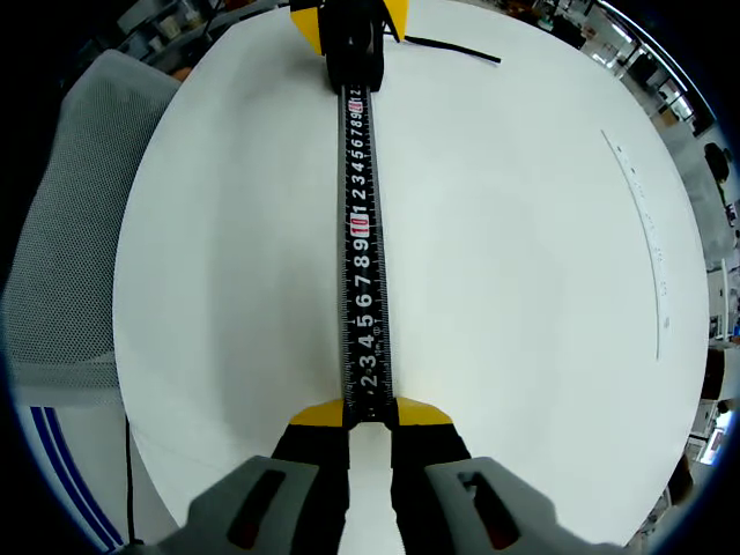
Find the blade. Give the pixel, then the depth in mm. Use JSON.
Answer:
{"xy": [360, 231], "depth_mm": 127}

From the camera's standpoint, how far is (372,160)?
0.446 feet

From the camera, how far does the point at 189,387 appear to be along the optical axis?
12.2 centimetres

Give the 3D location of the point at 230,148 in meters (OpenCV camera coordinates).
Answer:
(-0.114, -0.109, 0.148)

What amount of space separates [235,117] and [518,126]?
9.85 inches

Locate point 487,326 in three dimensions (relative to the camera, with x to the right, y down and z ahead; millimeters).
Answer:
(66, 24, 129)

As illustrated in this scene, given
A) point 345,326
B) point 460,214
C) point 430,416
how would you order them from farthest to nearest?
point 460,214
point 345,326
point 430,416

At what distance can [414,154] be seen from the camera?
0.144 meters

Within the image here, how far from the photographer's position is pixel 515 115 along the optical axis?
153mm

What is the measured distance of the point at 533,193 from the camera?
14.1 cm

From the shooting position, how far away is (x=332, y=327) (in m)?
0.129

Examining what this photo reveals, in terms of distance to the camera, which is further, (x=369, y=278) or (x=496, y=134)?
(x=496, y=134)

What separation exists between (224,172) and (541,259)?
0.234 meters

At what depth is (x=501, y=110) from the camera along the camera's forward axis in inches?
6.04

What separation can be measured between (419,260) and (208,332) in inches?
5.43

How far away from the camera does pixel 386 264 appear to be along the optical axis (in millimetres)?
134

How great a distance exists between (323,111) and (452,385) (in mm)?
210

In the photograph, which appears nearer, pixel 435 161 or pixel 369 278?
pixel 369 278
